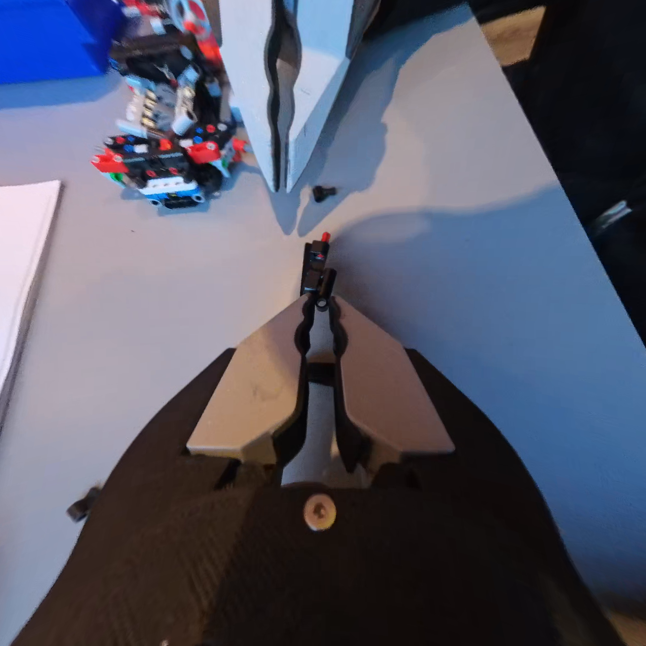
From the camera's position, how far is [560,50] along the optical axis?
20.2 cm

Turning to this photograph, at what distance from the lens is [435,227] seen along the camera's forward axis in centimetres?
17.6

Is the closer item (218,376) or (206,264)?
(218,376)

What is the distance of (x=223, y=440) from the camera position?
66 millimetres

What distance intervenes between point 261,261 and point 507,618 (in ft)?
0.586

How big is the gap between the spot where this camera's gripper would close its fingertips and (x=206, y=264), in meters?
0.089

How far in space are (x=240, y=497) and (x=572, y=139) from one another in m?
0.274

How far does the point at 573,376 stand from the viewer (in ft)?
0.476

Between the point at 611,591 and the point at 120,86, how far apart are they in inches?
18.31

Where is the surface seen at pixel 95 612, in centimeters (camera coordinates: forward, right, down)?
(3.9, -3.3, 4.2)

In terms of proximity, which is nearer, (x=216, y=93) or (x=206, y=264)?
(x=206, y=264)

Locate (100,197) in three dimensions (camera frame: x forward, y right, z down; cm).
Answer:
(20.8, -17.0, -9.6)

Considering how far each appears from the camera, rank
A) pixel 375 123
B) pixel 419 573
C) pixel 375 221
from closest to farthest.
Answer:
pixel 419 573 < pixel 375 221 < pixel 375 123

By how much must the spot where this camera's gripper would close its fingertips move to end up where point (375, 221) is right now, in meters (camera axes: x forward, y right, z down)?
(0.029, 0.035, -0.053)

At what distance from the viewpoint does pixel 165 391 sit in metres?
0.163

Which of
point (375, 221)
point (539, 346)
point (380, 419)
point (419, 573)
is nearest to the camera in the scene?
point (419, 573)

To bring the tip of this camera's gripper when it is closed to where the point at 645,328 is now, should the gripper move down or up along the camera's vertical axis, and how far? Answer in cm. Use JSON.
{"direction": "down", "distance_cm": 1.8}

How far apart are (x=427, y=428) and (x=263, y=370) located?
0.050 metres

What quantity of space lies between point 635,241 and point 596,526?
0.151 metres

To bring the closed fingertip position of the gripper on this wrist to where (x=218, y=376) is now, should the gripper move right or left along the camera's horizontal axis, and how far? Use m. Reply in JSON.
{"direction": "left", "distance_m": 0.032}

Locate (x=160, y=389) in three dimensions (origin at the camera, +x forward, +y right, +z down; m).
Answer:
(0.164, -0.098, 0.040)

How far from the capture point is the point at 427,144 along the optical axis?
0.194 m

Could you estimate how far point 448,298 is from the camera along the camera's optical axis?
0.535 ft

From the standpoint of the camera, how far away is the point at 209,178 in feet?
0.615

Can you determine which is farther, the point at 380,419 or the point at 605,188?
the point at 605,188

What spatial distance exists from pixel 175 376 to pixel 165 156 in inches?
5.30

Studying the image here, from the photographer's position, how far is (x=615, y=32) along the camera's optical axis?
0.165 metres
